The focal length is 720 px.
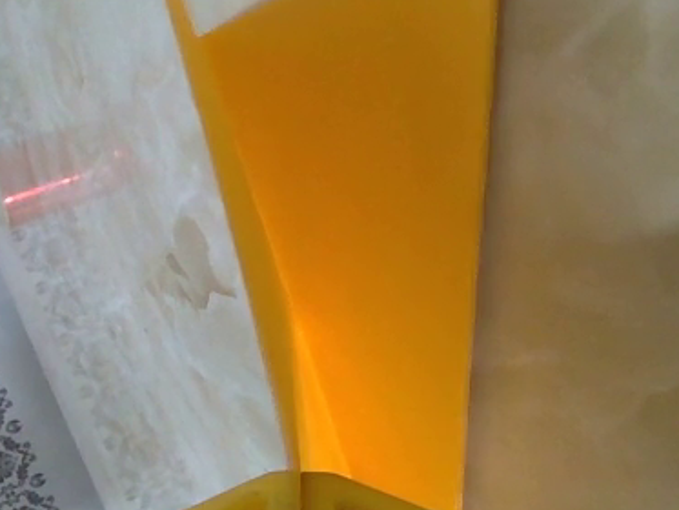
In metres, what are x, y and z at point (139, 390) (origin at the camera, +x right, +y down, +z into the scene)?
(-0.097, 0.066, 0.343)

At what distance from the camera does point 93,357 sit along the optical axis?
414mm

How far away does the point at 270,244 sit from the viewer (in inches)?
5.76

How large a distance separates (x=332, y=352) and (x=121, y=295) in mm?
180

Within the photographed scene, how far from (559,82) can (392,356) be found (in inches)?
2.43

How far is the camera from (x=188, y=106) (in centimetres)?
17.0

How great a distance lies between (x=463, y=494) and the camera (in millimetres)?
138

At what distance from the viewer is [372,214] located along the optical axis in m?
0.119

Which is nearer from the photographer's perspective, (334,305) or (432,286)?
(432,286)

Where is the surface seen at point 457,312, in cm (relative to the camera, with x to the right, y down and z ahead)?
(1.8, 0.9, 11.4)

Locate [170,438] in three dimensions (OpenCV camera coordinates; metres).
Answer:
(-0.078, 0.084, 0.325)

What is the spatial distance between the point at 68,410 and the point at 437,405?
0.560 meters

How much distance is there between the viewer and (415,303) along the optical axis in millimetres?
120

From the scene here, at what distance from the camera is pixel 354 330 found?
136 millimetres

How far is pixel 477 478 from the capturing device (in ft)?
0.431

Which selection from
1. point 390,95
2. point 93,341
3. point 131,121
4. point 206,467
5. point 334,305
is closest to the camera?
point 390,95

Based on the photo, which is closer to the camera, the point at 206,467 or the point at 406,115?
the point at 406,115

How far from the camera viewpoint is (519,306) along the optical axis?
106 millimetres

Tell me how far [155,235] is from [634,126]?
0.578 ft

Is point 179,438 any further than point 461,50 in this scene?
Yes

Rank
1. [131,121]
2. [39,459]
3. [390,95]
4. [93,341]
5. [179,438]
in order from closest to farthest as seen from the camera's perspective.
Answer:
1. [390,95]
2. [131,121]
3. [179,438]
4. [93,341]
5. [39,459]

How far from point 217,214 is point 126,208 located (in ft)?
0.253

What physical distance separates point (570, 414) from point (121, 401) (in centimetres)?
33.4
